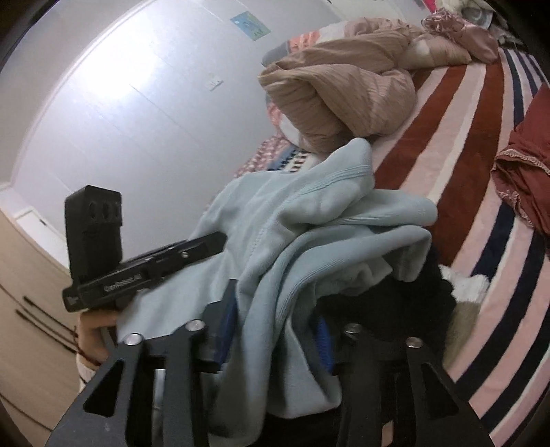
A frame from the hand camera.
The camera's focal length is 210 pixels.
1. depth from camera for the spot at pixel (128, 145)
5.0ft
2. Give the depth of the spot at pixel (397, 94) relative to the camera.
1.1ft
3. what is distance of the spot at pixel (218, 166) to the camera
6.4ft
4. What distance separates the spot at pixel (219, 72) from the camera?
5.2ft
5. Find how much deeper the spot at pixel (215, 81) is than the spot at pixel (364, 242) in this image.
4.9ft
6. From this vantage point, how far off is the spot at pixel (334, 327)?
0.3ft
